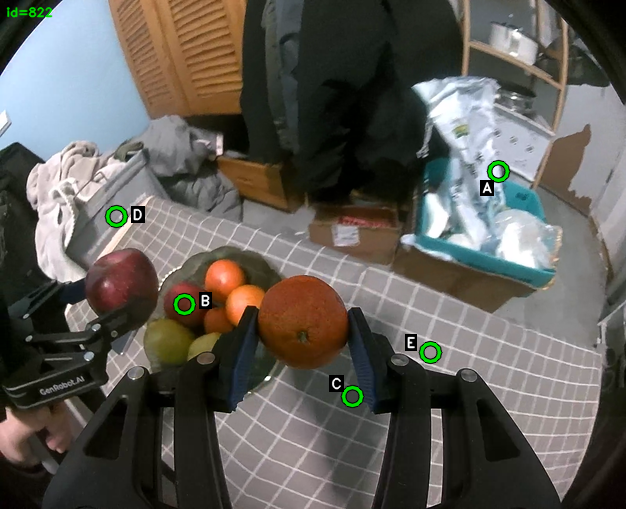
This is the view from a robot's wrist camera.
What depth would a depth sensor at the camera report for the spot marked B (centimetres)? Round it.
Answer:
31 centimetres.
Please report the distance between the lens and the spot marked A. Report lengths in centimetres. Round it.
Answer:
41 centimetres.
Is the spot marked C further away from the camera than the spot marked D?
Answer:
No.
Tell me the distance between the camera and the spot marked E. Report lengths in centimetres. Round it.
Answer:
27 centimetres.
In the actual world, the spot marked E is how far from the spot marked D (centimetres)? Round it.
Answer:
73 centimetres.
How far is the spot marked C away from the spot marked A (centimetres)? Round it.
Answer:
57 centimetres.
